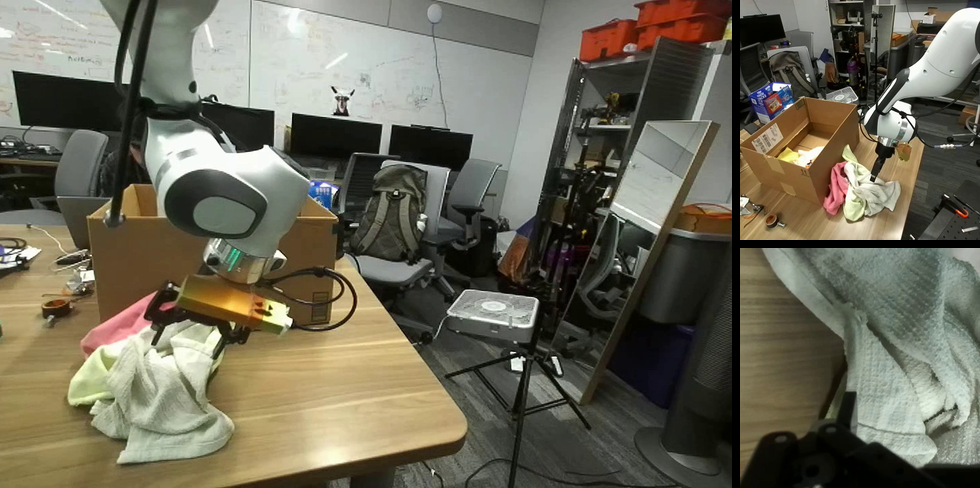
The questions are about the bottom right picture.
Question: Judging from the image, how far is pixel (x=848, y=262) from the grey-white cloth @ (x=897, y=301)? (in metres)
Answer: 0.043m

Question: How far does the grey-white cloth @ (x=897, y=301) lie from the point of view of this shot? (in metres)
Answer: 0.193m

Question: Q: distance between pixel (x=938, y=290) and pixel (x=865, y=404)? (in metres)
Answer: 0.090m

Question: What's the camera depth reading for pixel (x=789, y=297)? (in metres)
Answer: 0.200m

Question: Pixel (x=792, y=344): more than 0.1m from the lens or not? Reply YES or NO.
Answer: YES

Question: Give the depth of pixel (x=848, y=262) relative to the camera. (in metres)
Answer: 0.176m

